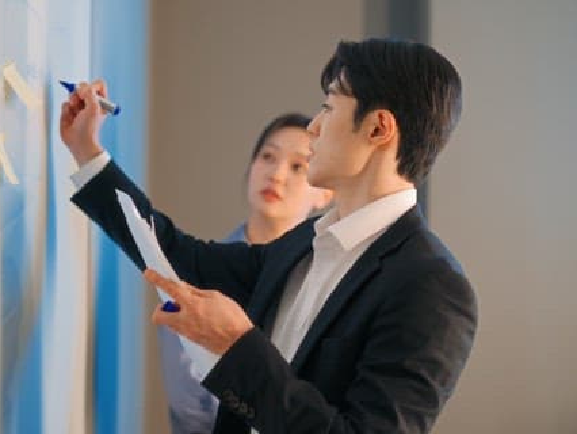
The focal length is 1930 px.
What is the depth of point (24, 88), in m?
2.50
